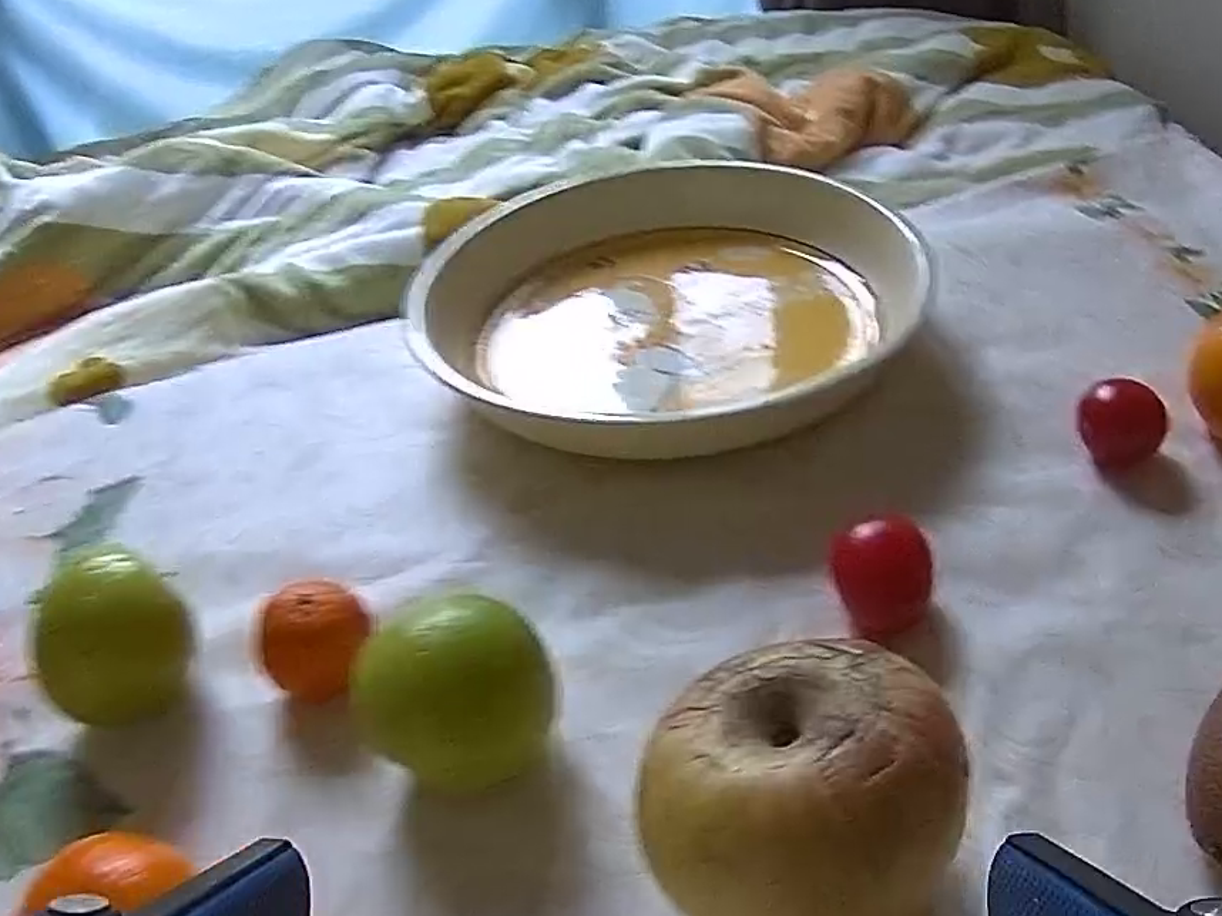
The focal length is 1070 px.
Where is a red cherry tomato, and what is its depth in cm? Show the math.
Position in the image: (882, 566)
Endpoints: (867, 520), (903, 629)
Size in pixels = sqrt((903 - 867)^2 + (629 - 520)^2) = 115 px
Physical size ≈ 3.2 cm
Depth = focal length * physical size / size in pixels = 1070 * 3.2 / 115 = 29.8 cm
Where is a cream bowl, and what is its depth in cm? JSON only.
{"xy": [472, 277], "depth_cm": 41.7}
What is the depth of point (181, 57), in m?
1.331
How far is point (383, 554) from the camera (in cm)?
33.8
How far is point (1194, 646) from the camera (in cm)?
27.7
